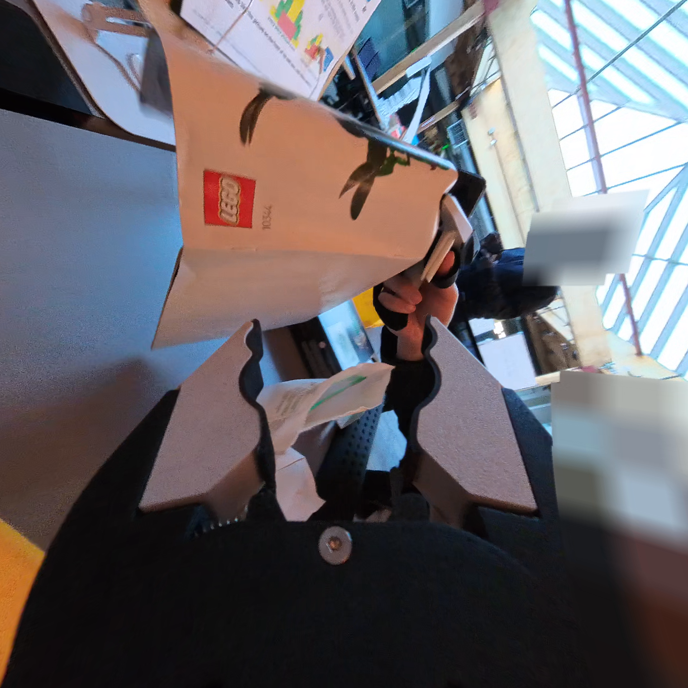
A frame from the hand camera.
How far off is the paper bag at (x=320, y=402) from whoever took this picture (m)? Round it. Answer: That's 0.33 metres.
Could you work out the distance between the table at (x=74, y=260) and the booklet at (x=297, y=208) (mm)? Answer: Looks like 225 millimetres.
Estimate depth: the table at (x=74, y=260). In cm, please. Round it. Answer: 25 centimetres, roughly.
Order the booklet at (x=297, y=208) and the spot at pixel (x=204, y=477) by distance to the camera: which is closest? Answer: The nearer one is the spot at pixel (x=204, y=477).
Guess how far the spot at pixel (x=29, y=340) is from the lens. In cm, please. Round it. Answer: The spot at pixel (x=29, y=340) sits about 21 centimetres away.
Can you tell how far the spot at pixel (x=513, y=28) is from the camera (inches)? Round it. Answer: It's about 180 inches away.
